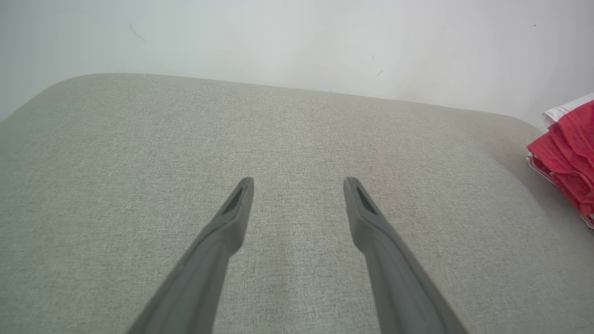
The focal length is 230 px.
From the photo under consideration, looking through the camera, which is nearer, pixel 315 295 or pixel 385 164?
pixel 315 295

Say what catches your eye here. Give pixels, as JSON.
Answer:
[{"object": "garment", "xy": [568, 153]}]

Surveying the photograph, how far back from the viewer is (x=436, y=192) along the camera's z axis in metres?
0.260

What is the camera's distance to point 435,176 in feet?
0.916

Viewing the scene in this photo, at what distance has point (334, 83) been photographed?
58.9cm

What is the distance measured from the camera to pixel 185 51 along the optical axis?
19.60 inches

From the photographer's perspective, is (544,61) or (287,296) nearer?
(287,296)

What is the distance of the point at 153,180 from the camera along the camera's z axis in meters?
0.213

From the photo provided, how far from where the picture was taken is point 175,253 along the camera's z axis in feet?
0.569

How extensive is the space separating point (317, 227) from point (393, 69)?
1.747 ft

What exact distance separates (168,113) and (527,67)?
3.008 feet

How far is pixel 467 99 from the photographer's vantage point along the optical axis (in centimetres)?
66.6

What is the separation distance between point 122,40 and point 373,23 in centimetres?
55.0

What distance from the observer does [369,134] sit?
0.322m

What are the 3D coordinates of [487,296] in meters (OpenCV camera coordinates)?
(0.172, 0.123, 0.193)

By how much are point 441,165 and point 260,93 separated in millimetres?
290

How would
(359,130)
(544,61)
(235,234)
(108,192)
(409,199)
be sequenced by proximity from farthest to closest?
1. (544,61)
2. (359,130)
3. (409,199)
4. (108,192)
5. (235,234)

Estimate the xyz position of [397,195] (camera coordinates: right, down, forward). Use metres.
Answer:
(0.112, 0.039, 0.245)
